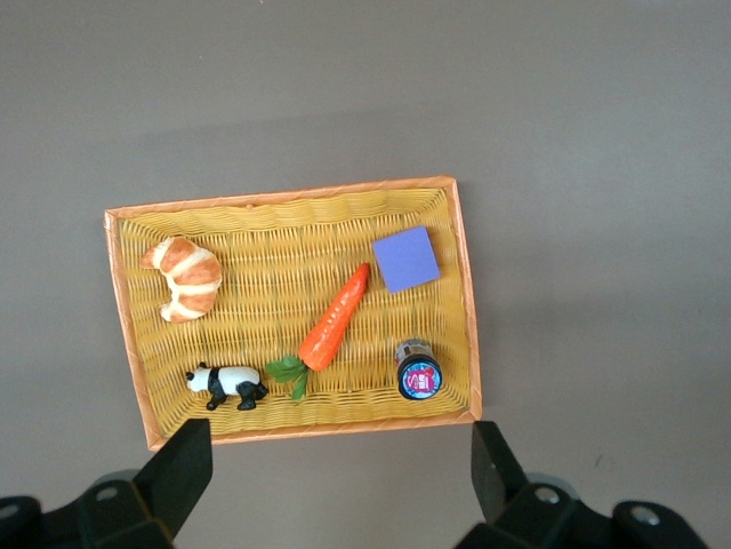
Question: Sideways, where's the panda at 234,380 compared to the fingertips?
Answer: 15.3 cm left

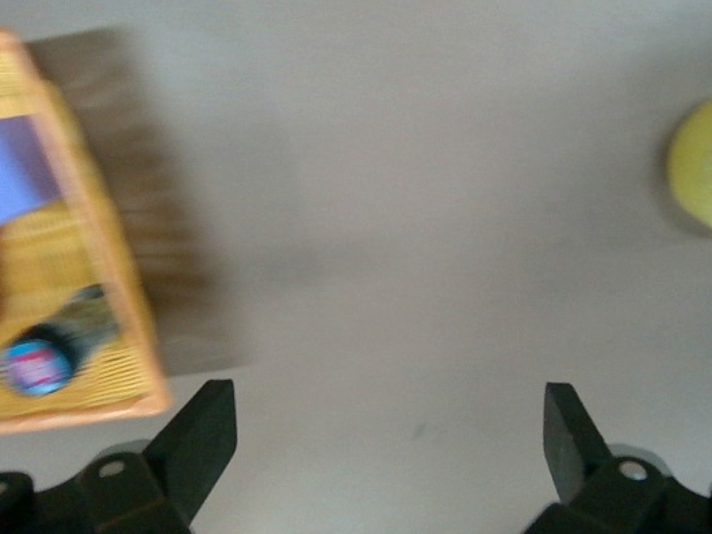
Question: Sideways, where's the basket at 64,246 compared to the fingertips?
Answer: 27.5 cm left

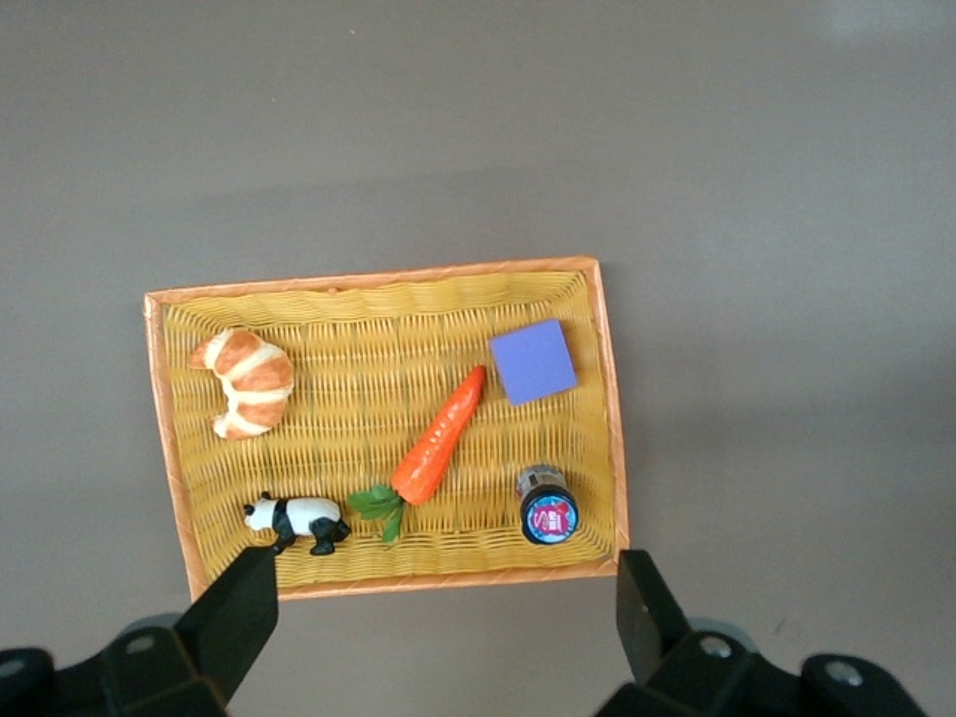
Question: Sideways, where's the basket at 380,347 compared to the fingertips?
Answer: 8.9 cm left

